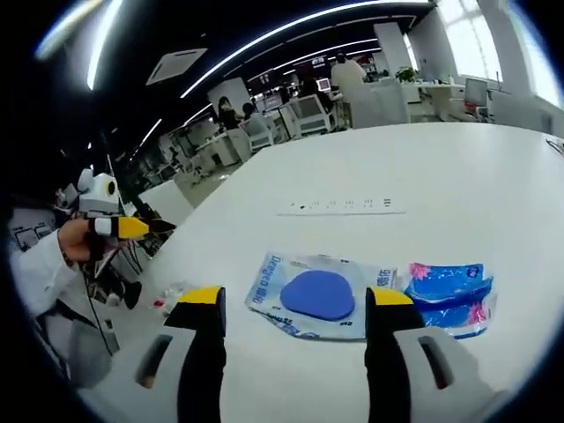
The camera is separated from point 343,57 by 71.9in.
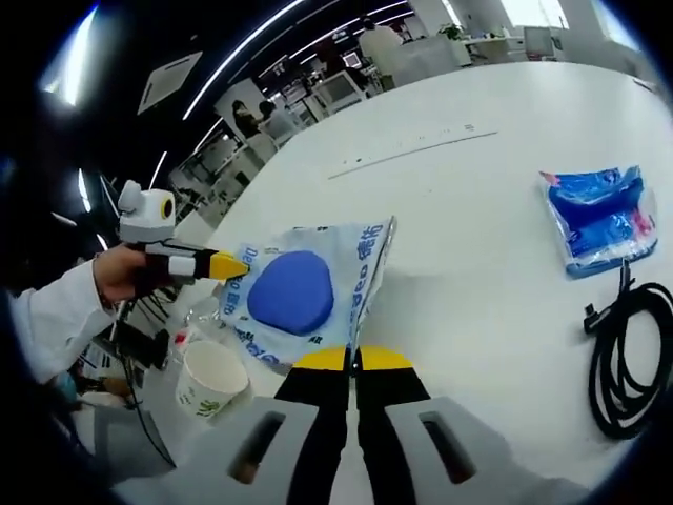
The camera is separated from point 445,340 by 5.1in.
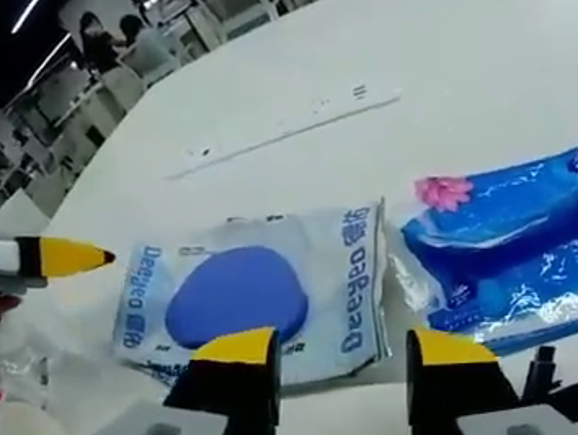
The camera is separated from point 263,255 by 8.9in.
